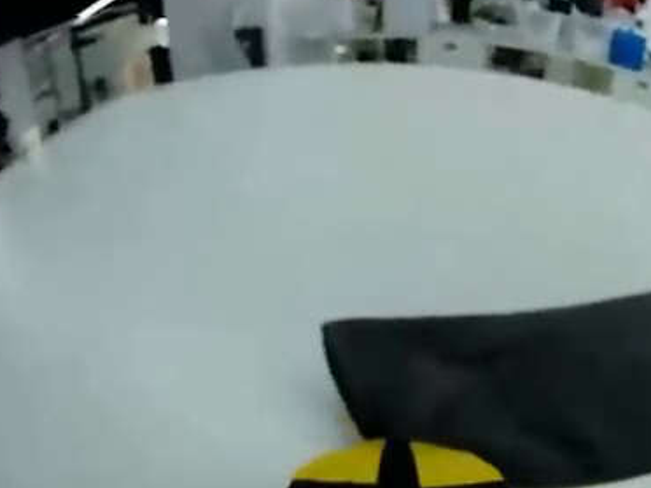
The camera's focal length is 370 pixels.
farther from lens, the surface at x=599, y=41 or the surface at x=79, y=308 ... The surface at x=599, y=41.
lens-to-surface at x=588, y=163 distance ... 34.3 cm.
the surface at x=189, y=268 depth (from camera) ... 26.2 cm.
